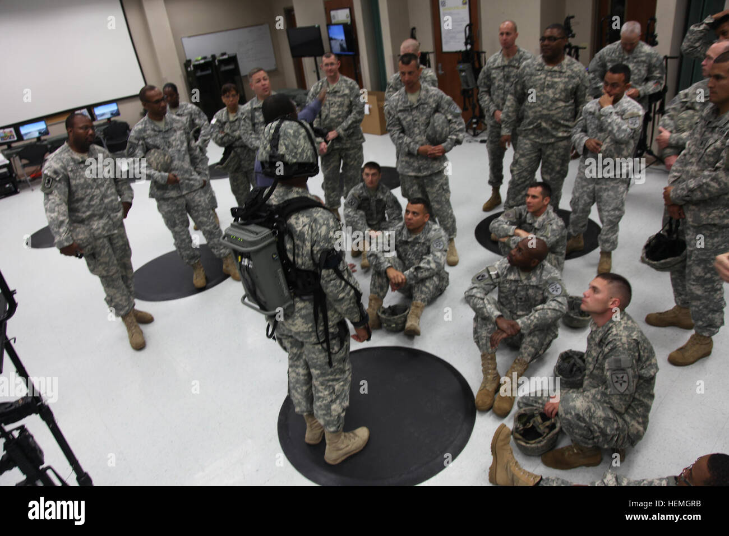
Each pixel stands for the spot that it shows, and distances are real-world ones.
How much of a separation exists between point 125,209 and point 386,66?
20.0 ft

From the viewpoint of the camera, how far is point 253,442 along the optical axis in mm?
2830

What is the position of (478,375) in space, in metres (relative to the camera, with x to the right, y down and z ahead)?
(0.71, 0.68, 3.05)

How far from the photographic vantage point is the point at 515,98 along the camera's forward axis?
13.8 ft

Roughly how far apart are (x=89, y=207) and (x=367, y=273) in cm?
226

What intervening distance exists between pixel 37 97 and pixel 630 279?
35.2 ft

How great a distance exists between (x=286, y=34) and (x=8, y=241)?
801 cm

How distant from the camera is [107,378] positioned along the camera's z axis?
3580 millimetres

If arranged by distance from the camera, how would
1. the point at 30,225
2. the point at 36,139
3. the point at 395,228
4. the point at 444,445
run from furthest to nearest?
the point at 36,139, the point at 30,225, the point at 395,228, the point at 444,445

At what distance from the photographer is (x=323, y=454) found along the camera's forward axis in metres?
2.68

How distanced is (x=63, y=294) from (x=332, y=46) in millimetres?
7011

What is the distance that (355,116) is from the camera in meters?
4.59

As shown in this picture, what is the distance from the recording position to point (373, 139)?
8.51 metres

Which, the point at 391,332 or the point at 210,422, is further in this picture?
the point at 391,332

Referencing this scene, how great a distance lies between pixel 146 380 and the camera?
138 inches

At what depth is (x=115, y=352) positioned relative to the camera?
12.7 ft

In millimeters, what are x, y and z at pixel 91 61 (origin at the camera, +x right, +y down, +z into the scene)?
(-5580, -4218, 9922)

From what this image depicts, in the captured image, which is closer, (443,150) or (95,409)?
(95,409)

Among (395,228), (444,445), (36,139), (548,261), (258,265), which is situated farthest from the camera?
(36,139)

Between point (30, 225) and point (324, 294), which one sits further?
point (30, 225)

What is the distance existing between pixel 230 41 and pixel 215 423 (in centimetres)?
1069

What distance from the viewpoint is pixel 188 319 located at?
4.16m
